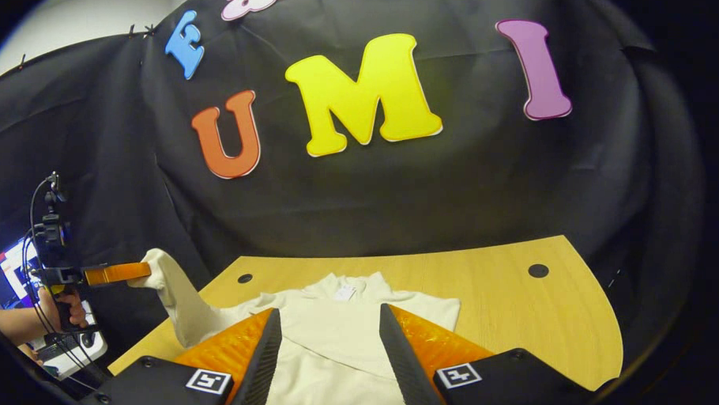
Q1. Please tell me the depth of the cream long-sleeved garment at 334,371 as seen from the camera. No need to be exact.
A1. 0.35 m

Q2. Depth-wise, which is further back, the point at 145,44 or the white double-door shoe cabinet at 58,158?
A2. Can't see any white double-door shoe cabinet

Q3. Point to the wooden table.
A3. 516,316

